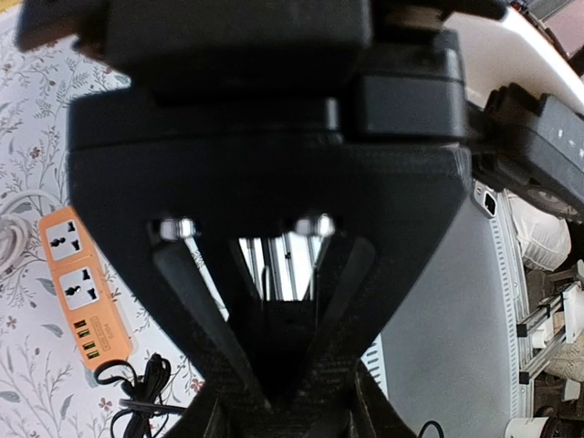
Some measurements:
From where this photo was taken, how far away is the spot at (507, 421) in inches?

17.4 inches

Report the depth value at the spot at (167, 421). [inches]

10.3 inches

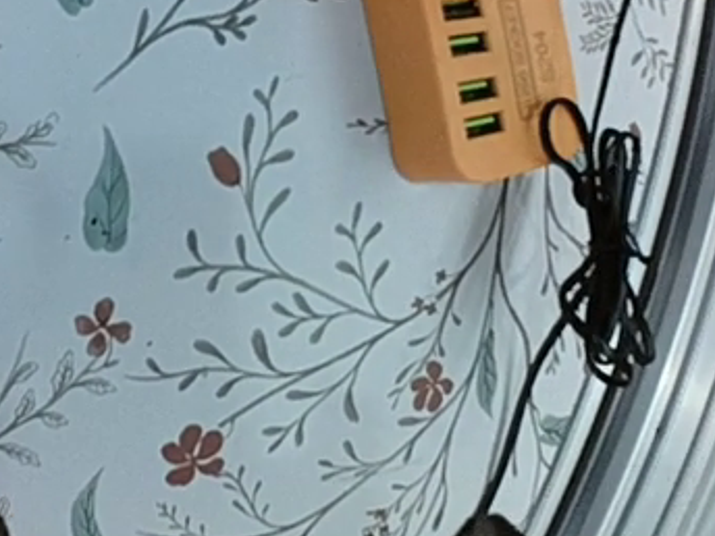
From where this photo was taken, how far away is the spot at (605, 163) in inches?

7.8 inches

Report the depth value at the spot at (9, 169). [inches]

6.4 inches

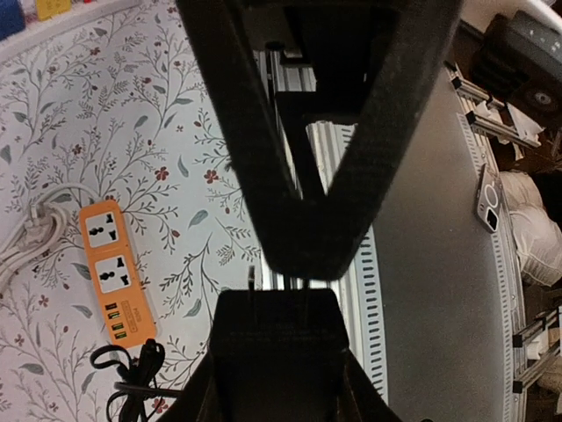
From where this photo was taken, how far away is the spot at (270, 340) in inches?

2.7 inches

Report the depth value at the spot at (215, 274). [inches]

13.3 inches

